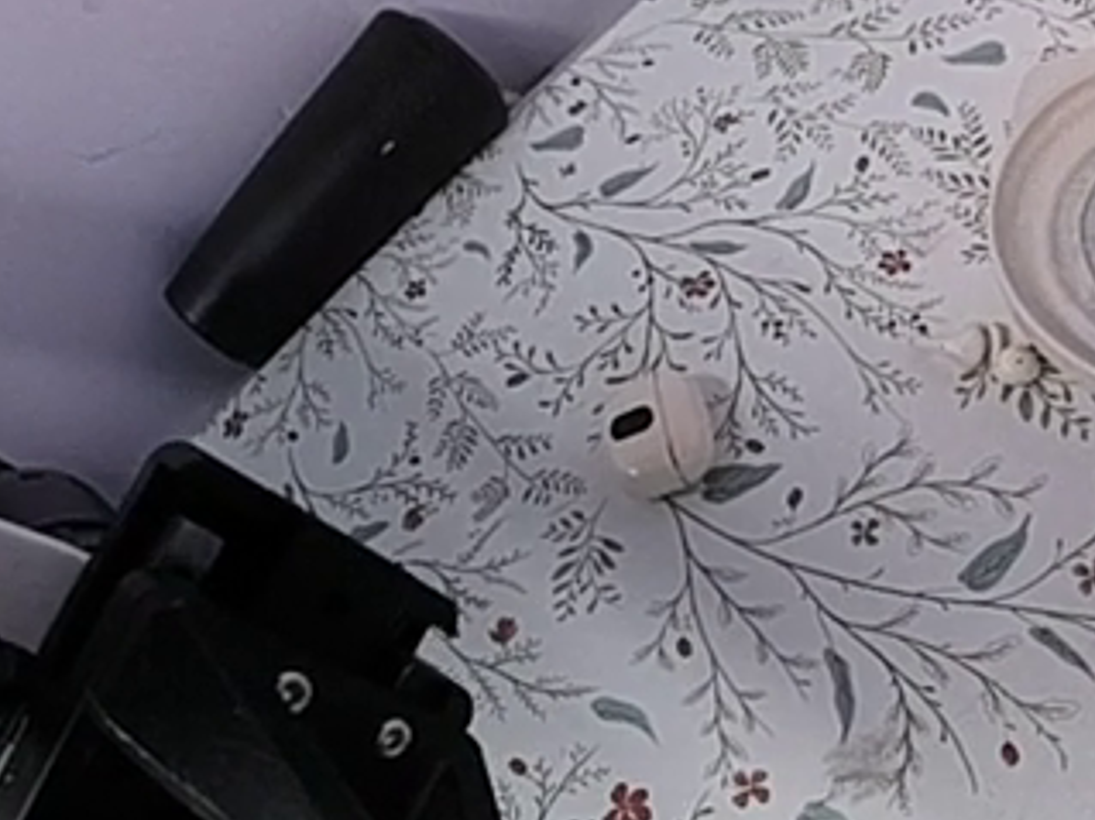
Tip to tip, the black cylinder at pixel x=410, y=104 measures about twenty-one centimetres.
